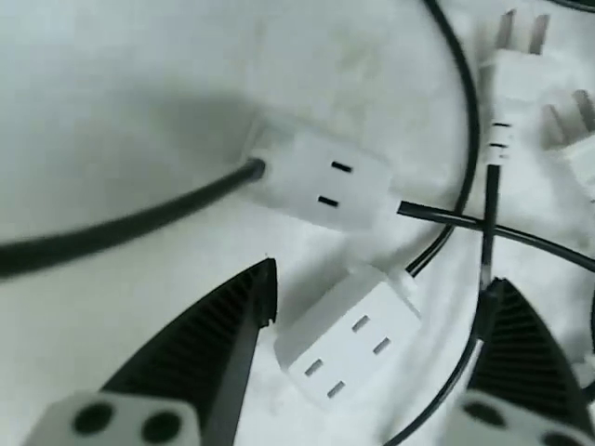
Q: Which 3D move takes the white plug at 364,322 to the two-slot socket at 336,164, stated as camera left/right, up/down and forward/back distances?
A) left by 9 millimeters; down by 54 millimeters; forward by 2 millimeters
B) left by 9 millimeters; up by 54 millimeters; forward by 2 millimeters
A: B
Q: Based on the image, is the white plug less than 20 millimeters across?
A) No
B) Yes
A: A
